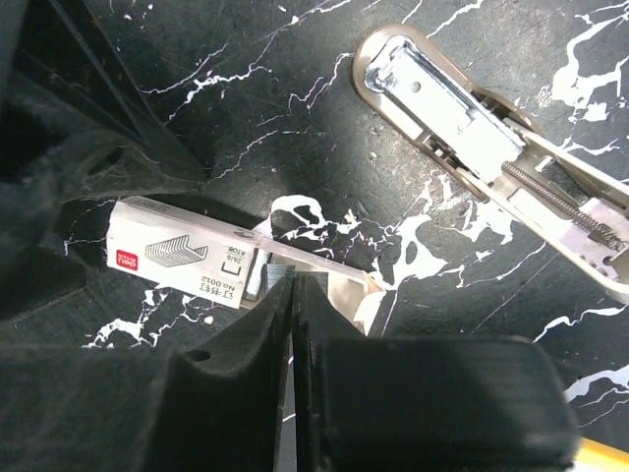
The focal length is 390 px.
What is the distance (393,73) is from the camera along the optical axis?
0.405 ft

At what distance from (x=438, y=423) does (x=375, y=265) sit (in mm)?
133

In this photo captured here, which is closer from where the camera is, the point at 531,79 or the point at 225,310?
the point at 531,79

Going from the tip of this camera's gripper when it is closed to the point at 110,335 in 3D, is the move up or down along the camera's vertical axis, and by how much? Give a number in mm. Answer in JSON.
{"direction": "down", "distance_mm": 29}

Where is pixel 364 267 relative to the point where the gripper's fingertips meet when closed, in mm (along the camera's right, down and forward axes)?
(29, -5, 13)

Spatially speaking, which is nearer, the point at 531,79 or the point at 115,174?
the point at 115,174

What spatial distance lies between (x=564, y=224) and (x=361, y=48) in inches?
3.27

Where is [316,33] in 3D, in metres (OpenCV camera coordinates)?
(0.001, -0.071, 0.133)

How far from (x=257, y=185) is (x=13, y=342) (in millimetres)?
149

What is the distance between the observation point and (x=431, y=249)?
6.20 inches

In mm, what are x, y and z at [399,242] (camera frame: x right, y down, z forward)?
(34, 1, 157)

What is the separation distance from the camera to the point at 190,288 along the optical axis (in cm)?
15.0

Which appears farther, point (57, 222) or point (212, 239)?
point (57, 222)

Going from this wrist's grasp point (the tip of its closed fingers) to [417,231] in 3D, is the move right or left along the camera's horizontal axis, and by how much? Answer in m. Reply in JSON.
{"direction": "right", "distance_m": 0.049}

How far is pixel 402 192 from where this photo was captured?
0.493ft

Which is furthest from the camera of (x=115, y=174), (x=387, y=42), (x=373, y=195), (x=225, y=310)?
(x=225, y=310)

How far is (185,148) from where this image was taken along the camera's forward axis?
0.457ft

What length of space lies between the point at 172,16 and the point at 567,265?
0.178 m

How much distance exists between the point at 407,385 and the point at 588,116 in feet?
0.490

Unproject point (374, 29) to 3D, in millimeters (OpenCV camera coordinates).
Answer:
(20, -72, 132)

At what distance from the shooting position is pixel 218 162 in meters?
0.151

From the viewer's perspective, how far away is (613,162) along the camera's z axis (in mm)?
141

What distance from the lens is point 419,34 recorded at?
126 millimetres

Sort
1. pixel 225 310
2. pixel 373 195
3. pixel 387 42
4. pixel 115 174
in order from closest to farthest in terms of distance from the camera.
1. pixel 115 174
2. pixel 387 42
3. pixel 373 195
4. pixel 225 310

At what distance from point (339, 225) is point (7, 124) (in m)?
0.114

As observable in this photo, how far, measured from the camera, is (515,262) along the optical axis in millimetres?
157

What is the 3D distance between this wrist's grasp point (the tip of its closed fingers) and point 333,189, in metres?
0.040
